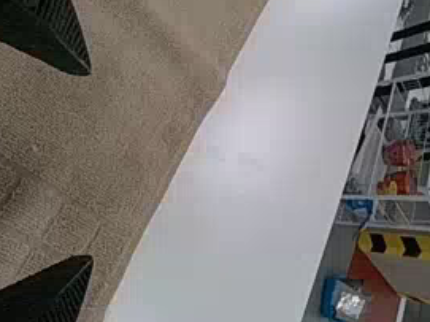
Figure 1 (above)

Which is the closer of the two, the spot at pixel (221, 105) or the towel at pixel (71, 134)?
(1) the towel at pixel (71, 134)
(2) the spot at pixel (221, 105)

1

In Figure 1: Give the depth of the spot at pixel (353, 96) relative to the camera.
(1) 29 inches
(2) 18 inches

2

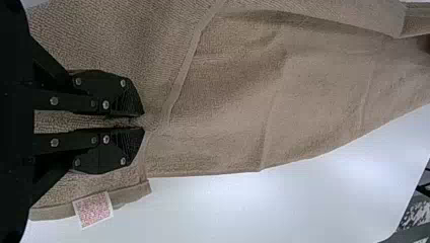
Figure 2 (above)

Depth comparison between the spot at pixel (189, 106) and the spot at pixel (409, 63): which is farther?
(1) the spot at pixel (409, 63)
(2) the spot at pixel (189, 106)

1

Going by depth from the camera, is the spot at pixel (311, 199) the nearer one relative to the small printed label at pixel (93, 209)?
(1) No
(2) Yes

1

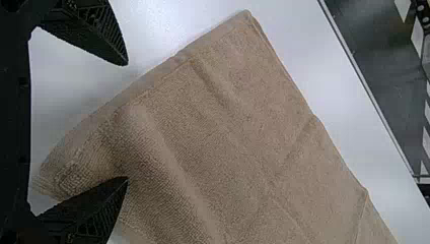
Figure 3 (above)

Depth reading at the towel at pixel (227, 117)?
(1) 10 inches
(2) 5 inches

1

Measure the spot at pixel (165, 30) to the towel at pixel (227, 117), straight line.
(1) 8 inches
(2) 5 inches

2

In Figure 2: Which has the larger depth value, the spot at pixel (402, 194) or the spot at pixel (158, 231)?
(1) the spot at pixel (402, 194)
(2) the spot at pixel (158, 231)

1

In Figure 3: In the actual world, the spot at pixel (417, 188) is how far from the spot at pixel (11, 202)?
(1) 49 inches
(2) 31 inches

2

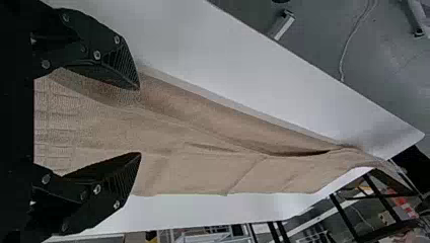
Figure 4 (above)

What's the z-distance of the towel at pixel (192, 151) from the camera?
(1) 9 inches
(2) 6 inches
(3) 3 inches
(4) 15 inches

4

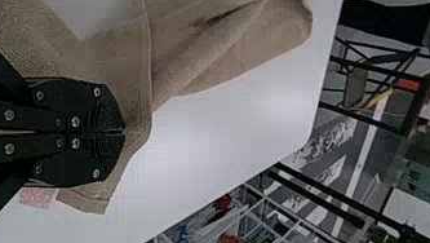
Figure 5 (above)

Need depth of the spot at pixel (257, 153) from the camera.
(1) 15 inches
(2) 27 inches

2

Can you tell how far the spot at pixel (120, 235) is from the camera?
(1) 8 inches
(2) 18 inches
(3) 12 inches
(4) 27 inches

2

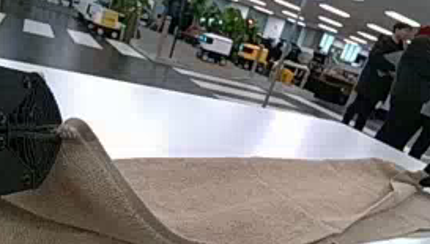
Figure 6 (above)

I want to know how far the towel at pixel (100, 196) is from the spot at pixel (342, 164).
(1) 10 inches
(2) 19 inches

2

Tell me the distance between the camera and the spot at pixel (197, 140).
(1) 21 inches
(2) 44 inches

1

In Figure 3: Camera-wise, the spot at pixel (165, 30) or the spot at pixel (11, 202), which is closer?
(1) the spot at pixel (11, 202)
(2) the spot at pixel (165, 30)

1

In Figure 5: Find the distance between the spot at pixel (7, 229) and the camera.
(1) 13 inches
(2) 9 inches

1

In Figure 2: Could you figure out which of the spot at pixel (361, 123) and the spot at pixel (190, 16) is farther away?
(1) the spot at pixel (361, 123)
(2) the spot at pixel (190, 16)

1

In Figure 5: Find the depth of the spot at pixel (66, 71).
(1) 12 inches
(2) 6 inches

1

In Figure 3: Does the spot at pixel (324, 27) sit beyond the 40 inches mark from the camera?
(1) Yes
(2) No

2

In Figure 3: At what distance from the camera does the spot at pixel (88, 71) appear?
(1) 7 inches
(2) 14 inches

1

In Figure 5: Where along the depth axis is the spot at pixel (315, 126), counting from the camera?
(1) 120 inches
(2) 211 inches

1

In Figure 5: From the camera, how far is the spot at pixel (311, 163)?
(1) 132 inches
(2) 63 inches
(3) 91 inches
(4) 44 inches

1

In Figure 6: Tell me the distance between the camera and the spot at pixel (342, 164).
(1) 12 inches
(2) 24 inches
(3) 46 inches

2

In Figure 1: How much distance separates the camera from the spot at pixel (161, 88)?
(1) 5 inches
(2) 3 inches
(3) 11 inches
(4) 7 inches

3

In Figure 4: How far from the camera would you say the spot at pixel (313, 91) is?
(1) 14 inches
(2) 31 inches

1

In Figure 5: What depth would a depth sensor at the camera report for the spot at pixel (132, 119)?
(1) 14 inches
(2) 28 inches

1

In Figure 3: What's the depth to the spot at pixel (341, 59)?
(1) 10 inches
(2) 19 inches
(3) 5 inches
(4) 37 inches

2

